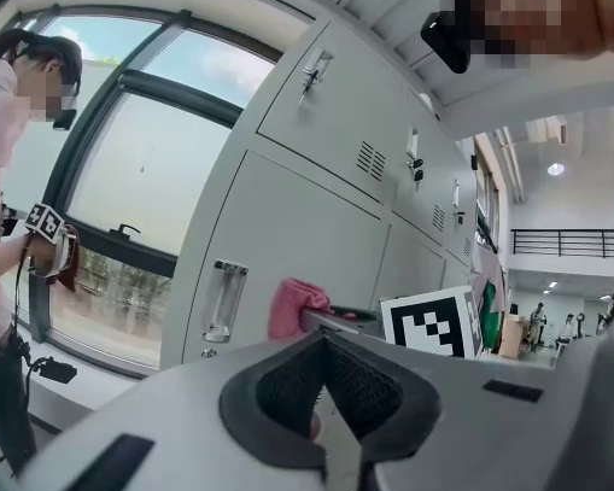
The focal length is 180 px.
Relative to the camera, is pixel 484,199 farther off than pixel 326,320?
Yes
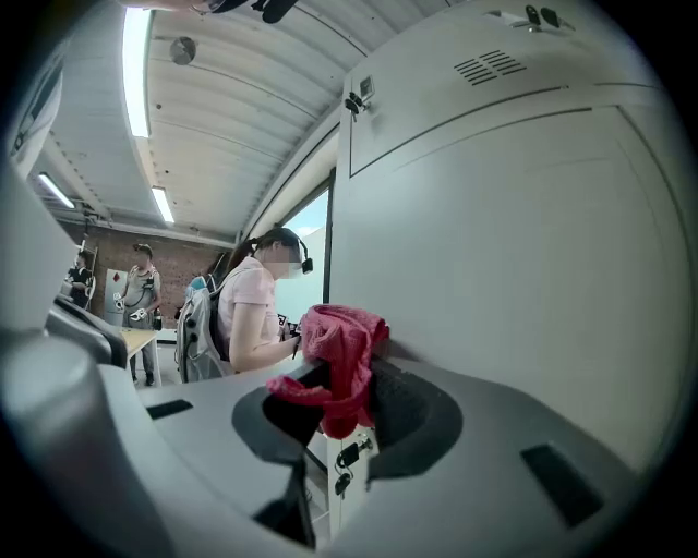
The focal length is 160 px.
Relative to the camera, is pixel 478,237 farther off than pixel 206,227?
No
